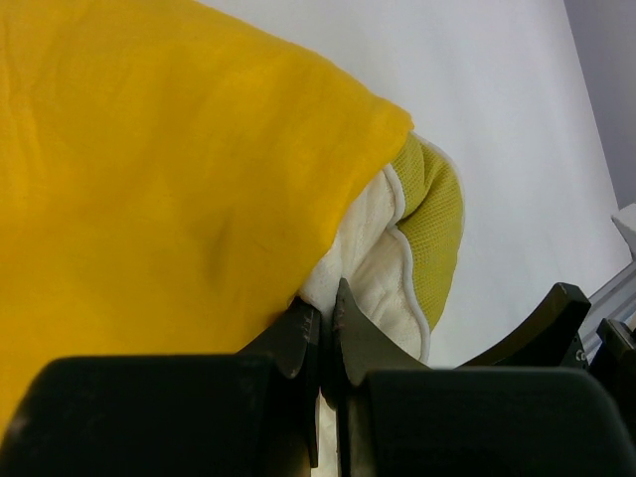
Estimate how far from the lens the spot at x=406, y=22 is. [centimeters] No need to be exact. Say it as you would aloud.
forty centimetres
For the spot at x=475, y=181 and the spot at x=411, y=345, which is farther from the camera?
the spot at x=475, y=181
Which object, the spot at x=384, y=163 or the spot at x=214, y=164, has more distance to the camera?
the spot at x=214, y=164
Which one is farther, camera-wise: the spot at x=205, y=395 or the spot at x=208, y=249?
the spot at x=208, y=249
What's the 3D distance the spot at x=475, y=181 to the spot at x=411, y=345 in centimeters? No need to be exact. Say it as you would aloud.
thirty-five centimetres
Between the spot at x=214, y=164 and the spot at x=208, y=249, how far is it in centimeters? No need to be exact. Say it as you would aloud.
four centimetres
How much is the distance from the spot at x=406, y=22 to the spot at x=205, y=395 in centimeters? No need to be exact. Say it as you would aloud.
forty-five centimetres
